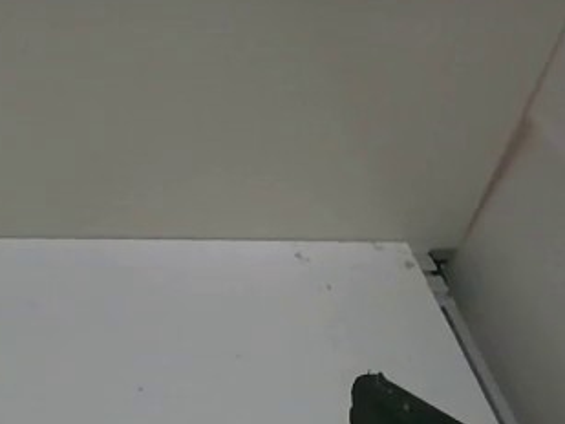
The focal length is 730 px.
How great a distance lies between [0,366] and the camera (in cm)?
48.6

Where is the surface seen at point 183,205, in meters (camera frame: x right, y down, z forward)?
(-0.087, -0.005, 0.633)

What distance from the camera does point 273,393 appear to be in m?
0.521

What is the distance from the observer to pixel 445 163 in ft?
2.195

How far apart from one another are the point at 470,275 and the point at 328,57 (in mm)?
275

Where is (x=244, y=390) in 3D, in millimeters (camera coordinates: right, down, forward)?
(-27, 129, 518)

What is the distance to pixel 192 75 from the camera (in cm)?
55.8

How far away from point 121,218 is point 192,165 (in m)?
0.080

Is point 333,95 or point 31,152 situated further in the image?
point 333,95

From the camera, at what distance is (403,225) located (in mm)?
707

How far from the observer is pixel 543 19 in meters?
0.600

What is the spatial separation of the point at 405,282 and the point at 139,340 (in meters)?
0.248

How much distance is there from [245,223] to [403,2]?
0.728 feet

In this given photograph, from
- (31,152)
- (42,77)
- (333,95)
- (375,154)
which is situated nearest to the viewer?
(42,77)

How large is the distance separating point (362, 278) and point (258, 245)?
96 mm

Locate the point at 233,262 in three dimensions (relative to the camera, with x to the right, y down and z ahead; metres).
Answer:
(-0.043, 0.044, 0.633)

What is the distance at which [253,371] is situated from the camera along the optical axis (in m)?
0.534

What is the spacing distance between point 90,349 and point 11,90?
202mm

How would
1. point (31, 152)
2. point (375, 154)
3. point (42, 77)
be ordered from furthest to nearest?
point (375, 154), point (31, 152), point (42, 77)

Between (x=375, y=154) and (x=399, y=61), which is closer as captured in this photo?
(x=399, y=61)

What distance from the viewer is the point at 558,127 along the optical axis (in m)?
0.614

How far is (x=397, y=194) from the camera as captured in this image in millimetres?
680

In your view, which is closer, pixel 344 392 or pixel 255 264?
pixel 344 392
